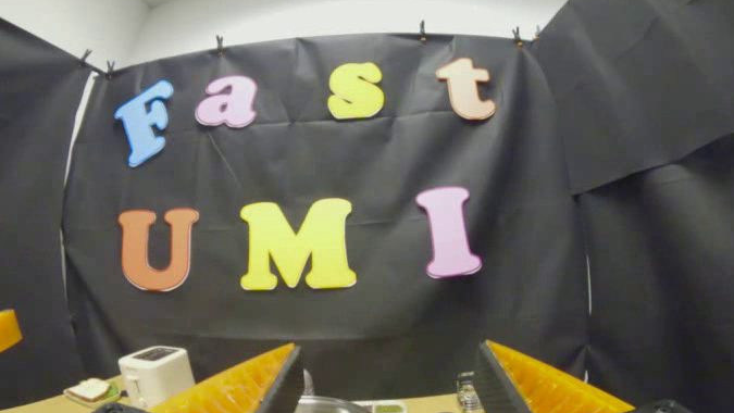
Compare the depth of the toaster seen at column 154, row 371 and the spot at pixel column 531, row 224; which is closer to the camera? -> the toaster seen at column 154, row 371
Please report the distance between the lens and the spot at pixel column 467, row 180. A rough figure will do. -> 1.07 metres
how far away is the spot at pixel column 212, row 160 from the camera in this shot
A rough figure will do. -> 1.11 metres
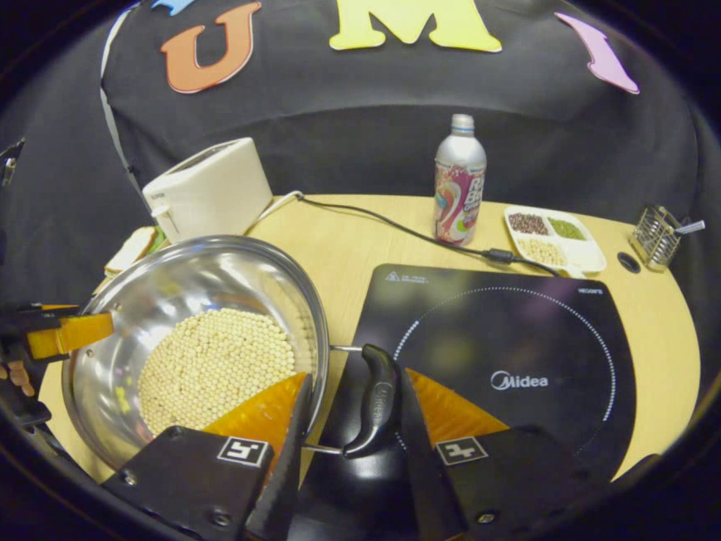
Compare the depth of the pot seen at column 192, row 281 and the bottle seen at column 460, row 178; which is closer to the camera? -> the pot
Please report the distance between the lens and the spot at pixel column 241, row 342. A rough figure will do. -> 0.21 metres
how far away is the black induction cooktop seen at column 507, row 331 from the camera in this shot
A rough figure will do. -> 0.19 metres
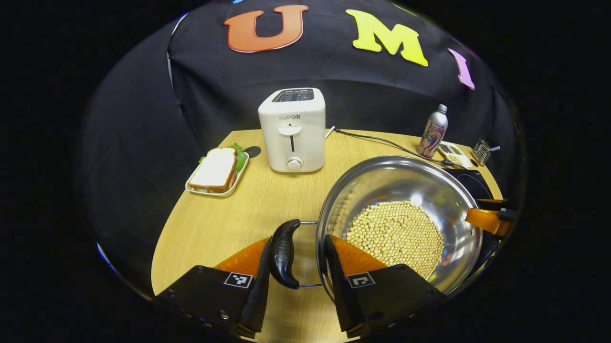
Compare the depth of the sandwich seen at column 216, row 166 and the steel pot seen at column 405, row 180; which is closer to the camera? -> the steel pot
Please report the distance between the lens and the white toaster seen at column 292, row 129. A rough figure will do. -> 0.23 metres
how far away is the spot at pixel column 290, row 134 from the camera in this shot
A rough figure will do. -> 0.23 metres
